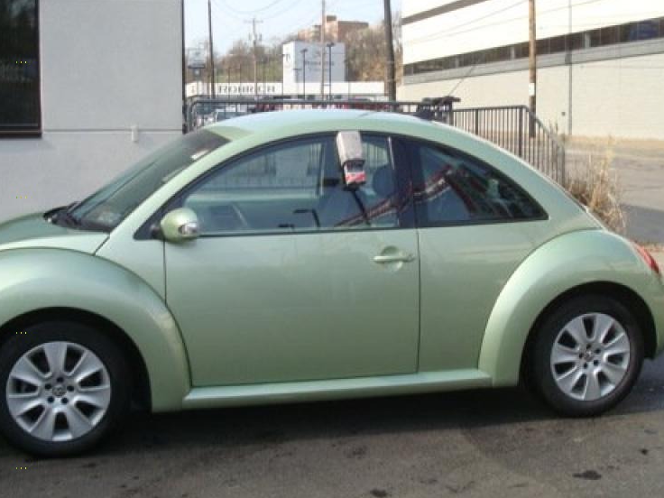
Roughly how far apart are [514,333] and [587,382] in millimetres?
546

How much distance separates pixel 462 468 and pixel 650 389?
1906 millimetres

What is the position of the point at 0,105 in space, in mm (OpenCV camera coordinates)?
(-3328, -1444, 9474)

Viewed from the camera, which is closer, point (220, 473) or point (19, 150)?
point (220, 473)

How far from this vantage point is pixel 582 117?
52.0 m

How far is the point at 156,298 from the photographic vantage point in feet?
15.1

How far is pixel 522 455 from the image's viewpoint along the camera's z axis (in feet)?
15.8

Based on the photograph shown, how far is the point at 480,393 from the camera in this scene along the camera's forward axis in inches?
231

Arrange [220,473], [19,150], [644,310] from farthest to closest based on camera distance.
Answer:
[19,150] → [644,310] → [220,473]

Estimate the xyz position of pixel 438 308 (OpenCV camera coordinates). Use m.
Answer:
(0.55, 0.30, 4.96)

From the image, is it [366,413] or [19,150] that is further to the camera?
[19,150]

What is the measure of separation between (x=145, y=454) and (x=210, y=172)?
56.5 inches

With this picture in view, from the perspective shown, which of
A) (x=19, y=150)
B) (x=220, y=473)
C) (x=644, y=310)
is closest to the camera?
(x=220, y=473)

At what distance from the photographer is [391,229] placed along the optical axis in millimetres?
4962

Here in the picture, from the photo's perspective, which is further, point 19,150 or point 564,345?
point 19,150

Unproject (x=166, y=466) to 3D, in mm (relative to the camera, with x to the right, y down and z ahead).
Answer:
(-791, 1041, 4574)

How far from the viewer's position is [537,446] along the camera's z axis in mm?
4955

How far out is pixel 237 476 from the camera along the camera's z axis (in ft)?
14.7

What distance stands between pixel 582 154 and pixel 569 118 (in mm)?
40501

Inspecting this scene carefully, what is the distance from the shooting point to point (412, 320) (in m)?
4.93

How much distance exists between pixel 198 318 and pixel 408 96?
7147 cm

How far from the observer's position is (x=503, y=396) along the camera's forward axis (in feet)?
19.0

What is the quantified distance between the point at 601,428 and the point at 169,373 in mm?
2335
